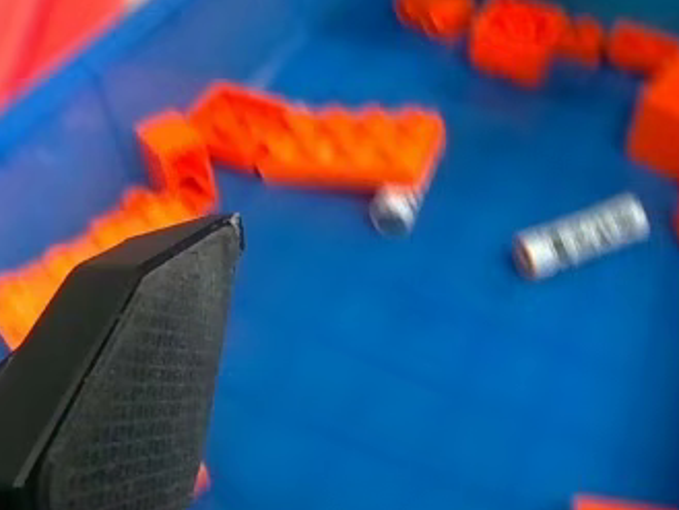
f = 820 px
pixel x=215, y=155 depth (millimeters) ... 292
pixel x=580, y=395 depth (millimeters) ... 232
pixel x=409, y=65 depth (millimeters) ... 338
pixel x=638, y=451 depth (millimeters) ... 219
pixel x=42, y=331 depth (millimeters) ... 74
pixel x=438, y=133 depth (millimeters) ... 282
